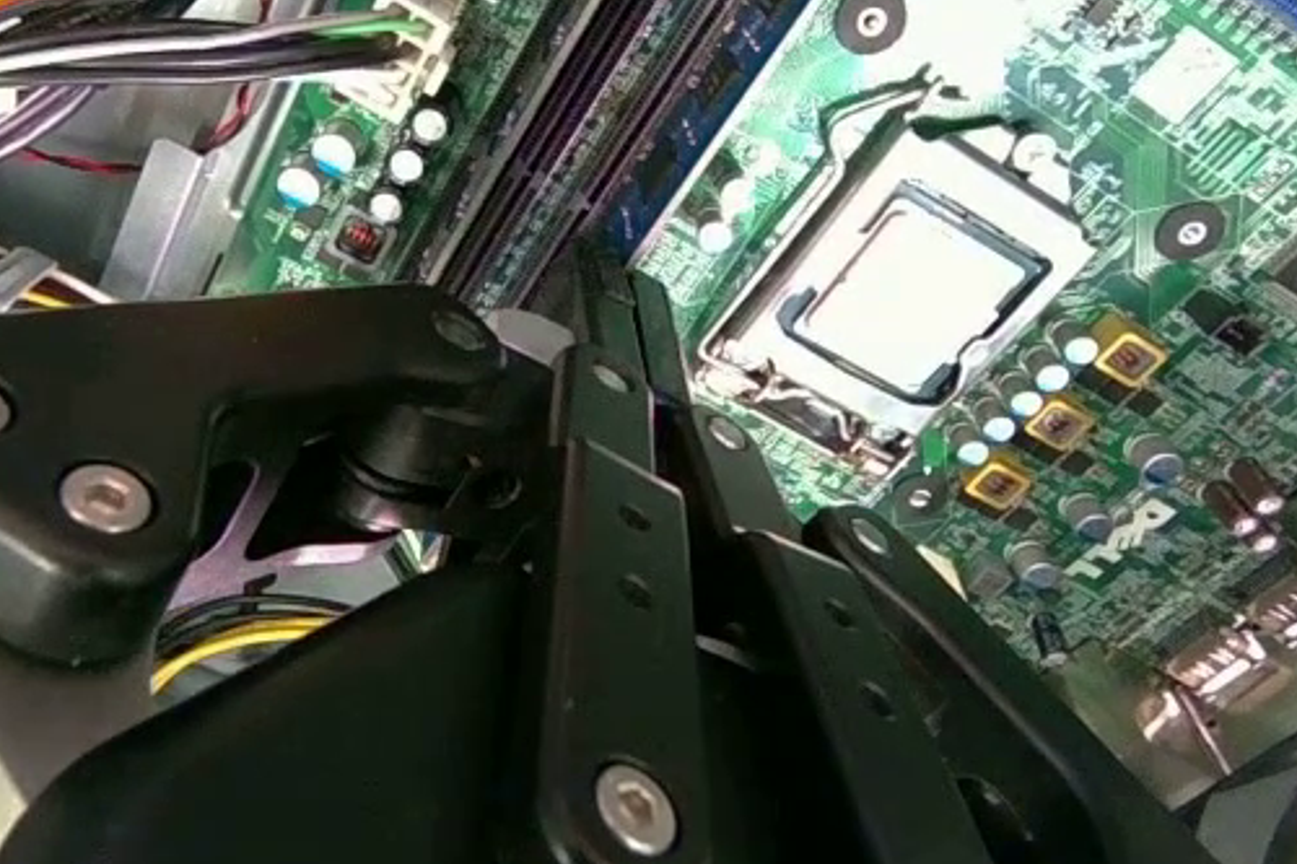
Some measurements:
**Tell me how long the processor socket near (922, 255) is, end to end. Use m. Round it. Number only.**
0.07

